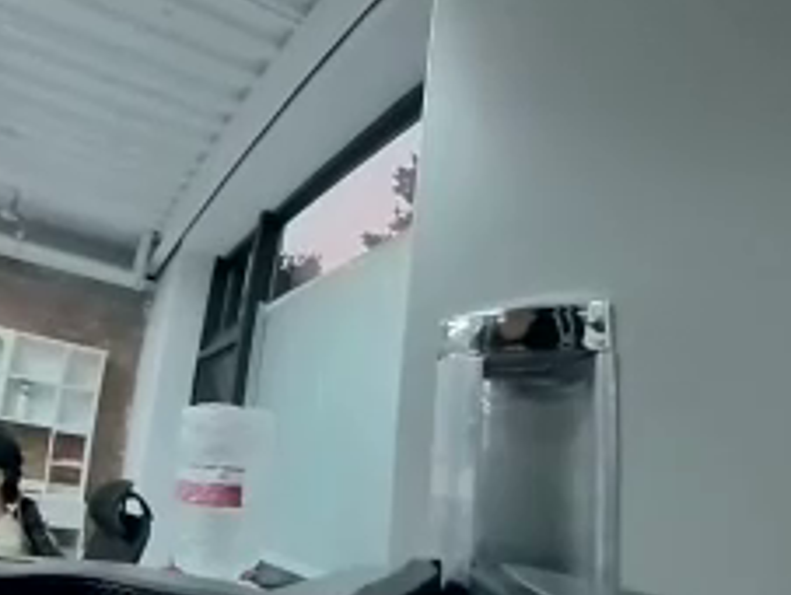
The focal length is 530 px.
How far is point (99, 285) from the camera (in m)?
3.609
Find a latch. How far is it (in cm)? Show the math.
Location: (533, 418)
Edges: (432, 456), (617, 456)
Size in the image = 617 - 432 = 185 px
Actual size ≈ 4.1 cm
Distance from the camera = focal length · actual size / size in the image = 530 · 4.1 / 185 = 11.7 cm
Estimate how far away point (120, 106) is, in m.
2.375
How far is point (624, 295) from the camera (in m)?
0.113
